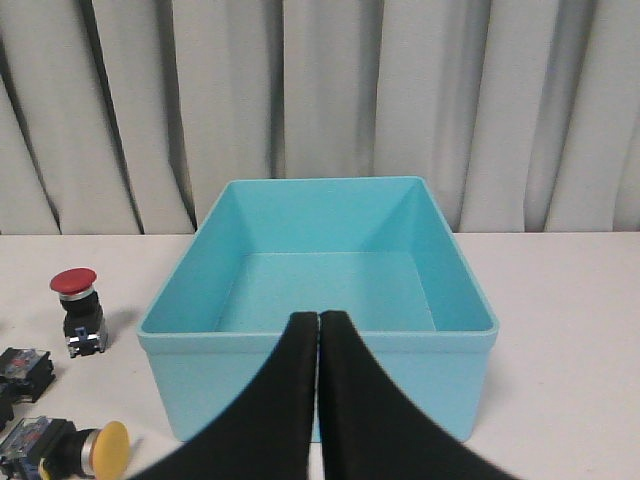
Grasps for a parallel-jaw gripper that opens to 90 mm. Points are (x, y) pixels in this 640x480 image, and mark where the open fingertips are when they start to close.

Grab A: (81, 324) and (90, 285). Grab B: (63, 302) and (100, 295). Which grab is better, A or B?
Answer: A

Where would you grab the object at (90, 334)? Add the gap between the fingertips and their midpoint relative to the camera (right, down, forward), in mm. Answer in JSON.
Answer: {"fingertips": [[44, 315], [115, 295]], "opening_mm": 60, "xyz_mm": [-219, 71, 459]}

